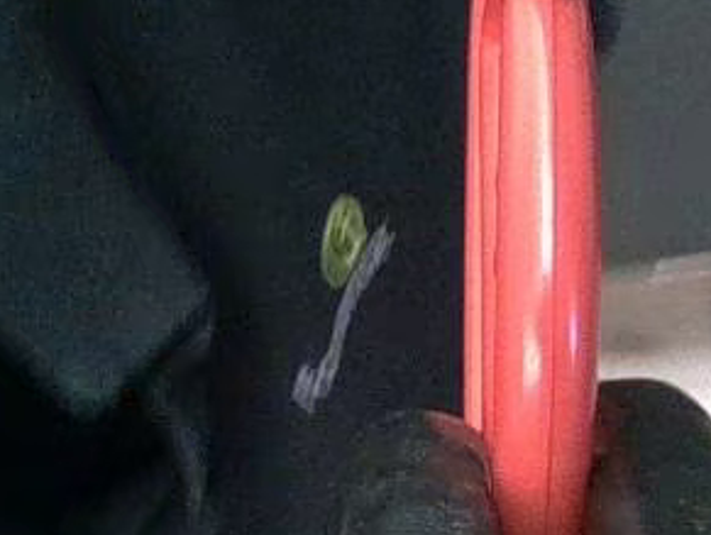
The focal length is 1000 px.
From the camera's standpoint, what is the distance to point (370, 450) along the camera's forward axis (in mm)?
85

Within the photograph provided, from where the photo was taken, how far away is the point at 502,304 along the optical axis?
83 millimetres

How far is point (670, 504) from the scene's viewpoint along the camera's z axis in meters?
0.071

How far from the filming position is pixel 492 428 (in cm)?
8.2

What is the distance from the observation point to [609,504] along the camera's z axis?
0.074m

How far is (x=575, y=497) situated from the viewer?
0.257ft

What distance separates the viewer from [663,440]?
0.080 meters

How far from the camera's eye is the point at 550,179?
0.272ft
